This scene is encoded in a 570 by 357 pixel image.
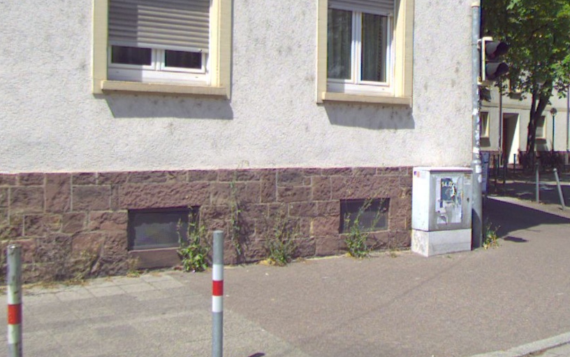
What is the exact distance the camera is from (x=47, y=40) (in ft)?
21.8

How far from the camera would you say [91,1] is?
269 inches

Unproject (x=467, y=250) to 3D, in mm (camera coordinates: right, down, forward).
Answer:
(2420, 913, 9137)

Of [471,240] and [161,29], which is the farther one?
[471,240]

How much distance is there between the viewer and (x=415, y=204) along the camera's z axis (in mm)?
9021

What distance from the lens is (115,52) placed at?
7447mm

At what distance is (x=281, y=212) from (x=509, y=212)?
846cm

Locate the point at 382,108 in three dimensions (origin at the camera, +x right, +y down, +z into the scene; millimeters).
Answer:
(1260, -877, 8868)

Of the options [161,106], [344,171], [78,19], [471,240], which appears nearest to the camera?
[78,19]

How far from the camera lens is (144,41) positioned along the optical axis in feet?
24.0

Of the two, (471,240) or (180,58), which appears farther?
(471,240)

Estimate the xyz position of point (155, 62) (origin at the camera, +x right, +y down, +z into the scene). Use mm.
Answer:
(-1387, -1203, 7465)

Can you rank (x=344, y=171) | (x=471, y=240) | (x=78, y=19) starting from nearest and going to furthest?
(x=78, y=19) → (x=344, y=171) → (x=471, y=240)

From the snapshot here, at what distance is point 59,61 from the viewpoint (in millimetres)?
6755

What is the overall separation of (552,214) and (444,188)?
744cm

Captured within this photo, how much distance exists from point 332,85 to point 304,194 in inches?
56.4

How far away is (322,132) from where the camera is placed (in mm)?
8379

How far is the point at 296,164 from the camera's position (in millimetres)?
8210

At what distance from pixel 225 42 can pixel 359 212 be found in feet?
8.63

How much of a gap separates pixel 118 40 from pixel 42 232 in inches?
79.8

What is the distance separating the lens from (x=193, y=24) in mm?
7599

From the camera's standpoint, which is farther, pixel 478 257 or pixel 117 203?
pixel 478 257

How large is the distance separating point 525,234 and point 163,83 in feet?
21.4
